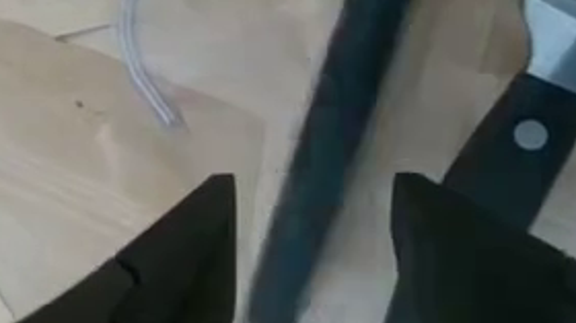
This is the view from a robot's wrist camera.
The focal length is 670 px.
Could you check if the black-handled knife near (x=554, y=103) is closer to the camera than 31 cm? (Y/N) Y
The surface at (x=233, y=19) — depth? The range from the camera to the surface at (x=233, y=19) is 18.1 cm.
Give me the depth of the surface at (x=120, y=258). In camera coordinates, the surface at (x=120, y=258) has a depth of 7.5 cm.
